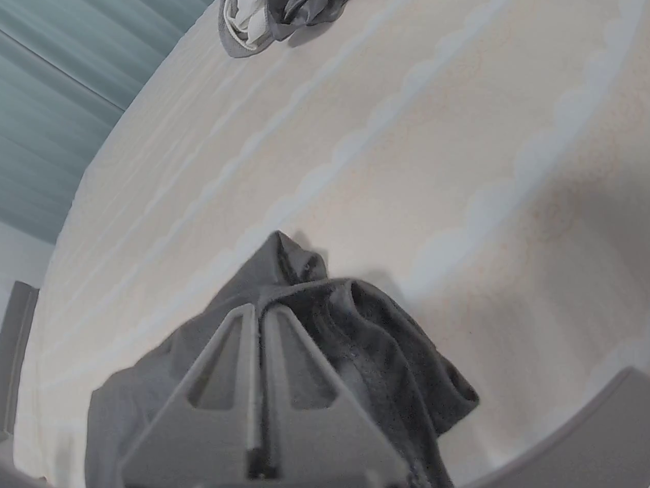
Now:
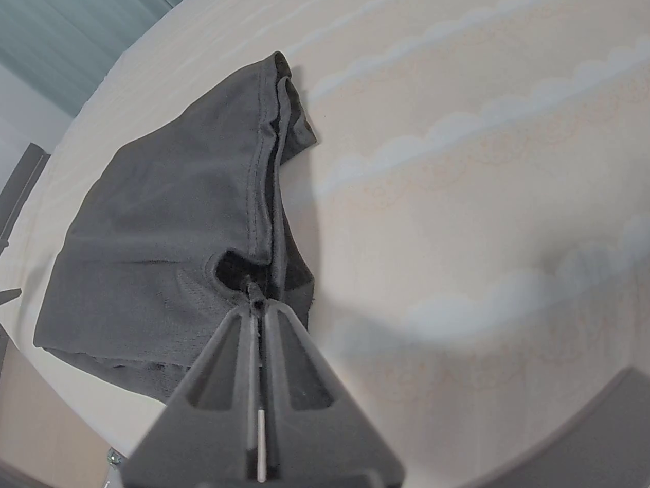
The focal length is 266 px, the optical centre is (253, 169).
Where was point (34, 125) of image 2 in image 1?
[15, 262]
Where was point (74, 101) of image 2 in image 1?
[49, 227]
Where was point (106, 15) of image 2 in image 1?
[61, 134]
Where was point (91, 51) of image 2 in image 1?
[55, 174]
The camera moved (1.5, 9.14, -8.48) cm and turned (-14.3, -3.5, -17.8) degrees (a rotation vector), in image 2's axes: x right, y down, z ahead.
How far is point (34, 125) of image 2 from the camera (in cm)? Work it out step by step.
Same point in image 1: (15, 262)
Lens distortion: too large to triangulate
Estimated depth ≈ 199.8 cm
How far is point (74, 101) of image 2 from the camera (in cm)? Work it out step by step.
Same point in image 1: (49, 227)
Lens distortion: too large to triangulate
Estimated depth ≈ 213.3 cm
